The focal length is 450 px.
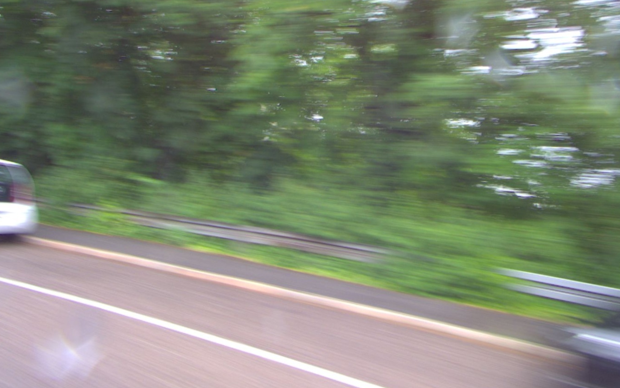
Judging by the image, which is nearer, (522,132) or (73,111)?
(522,132)

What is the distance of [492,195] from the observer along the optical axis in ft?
25.3

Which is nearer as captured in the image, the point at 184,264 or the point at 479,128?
the point at 184,264

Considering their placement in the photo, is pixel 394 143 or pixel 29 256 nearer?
pixel 29 256

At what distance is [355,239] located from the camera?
814cm

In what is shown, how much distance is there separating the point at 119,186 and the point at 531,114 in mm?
9527

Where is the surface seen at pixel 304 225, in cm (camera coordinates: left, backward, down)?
(9, -813, 54)

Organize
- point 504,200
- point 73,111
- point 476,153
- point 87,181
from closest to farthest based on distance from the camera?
point 504,200 < point 476,153 < point 87,181 < point 73,111

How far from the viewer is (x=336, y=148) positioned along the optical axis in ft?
40.6

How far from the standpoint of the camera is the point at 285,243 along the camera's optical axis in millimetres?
8576

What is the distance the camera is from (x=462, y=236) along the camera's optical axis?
669cm

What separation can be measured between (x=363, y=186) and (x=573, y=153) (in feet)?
15.2

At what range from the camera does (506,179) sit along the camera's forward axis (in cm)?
753

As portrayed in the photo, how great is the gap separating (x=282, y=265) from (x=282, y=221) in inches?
39.7

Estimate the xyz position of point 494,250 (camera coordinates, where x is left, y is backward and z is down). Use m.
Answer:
(-3.03, -7.23, 0.89)

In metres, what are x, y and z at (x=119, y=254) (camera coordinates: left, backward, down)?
(3.16, -7.86, 0.98)

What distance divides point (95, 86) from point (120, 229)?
4.44m

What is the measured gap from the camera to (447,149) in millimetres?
8890

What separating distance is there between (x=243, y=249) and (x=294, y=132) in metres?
6.13

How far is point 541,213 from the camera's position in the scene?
884cm

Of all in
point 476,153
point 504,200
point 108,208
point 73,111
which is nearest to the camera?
point 504,200

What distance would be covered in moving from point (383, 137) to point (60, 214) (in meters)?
7.76

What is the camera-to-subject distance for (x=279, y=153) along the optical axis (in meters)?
12.9
